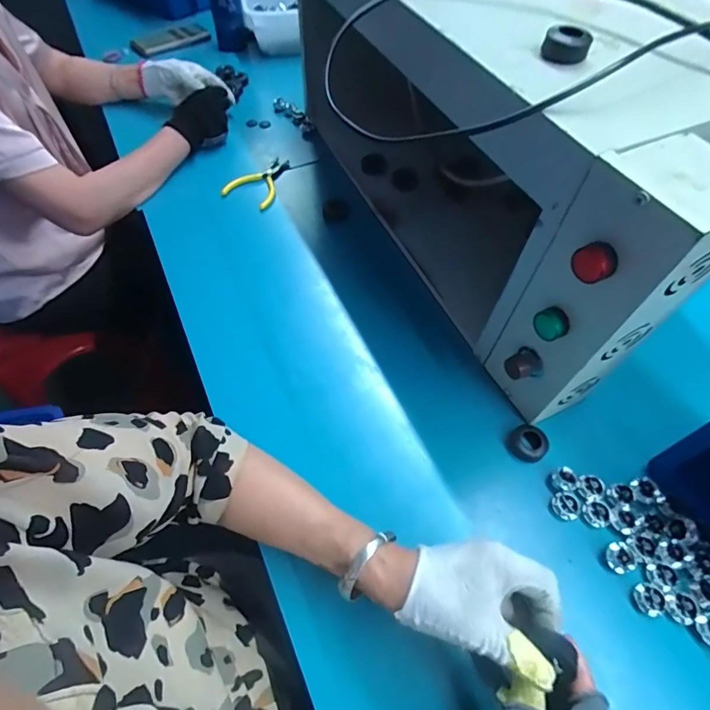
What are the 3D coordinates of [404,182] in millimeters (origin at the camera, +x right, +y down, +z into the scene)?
(76, -267, 698)

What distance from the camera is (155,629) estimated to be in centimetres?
28.8

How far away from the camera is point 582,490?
45.1cm

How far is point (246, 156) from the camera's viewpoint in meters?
0.742

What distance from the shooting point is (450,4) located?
0.466m

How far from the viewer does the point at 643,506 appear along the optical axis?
0.442 m

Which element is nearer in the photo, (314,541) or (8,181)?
(314,541)

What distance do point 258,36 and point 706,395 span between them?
96.5 centimetres

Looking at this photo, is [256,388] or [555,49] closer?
[555,49]

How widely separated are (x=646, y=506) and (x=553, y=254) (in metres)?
0.266

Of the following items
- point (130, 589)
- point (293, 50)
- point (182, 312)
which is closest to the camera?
point (130, 589)

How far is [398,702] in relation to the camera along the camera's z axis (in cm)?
36.5

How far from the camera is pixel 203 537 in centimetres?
57.5

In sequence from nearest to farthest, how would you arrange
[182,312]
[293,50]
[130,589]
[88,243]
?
[130,589], [182,312], [88,243], [293,50]

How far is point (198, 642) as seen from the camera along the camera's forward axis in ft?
1.029

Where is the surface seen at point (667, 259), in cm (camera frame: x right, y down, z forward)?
(20.0, -6.1, 29.3)

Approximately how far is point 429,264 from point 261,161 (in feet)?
1.061

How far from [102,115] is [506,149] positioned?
76.2cm

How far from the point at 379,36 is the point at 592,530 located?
0.549 m

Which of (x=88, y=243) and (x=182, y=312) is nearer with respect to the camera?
(x=182, y=312)

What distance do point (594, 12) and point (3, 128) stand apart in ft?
2.151

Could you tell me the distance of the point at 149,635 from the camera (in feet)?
0.921

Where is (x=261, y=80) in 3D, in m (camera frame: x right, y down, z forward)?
(-0.182, -0.530, 0.861)
